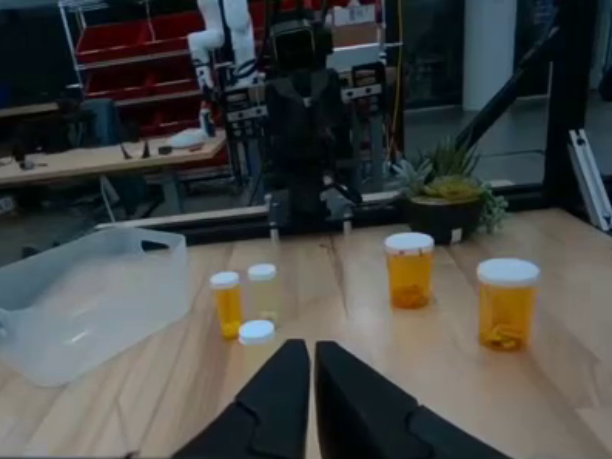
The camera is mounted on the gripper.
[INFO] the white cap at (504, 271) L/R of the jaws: right
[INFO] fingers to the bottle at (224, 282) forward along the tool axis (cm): 34.5
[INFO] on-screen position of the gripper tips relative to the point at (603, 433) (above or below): above
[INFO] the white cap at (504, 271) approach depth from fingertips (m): 0.281
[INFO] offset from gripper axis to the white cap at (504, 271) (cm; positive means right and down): 17.4, 7.4
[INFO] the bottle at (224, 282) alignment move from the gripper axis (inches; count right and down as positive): -2.3, 4.2
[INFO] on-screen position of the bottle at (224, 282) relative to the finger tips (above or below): above
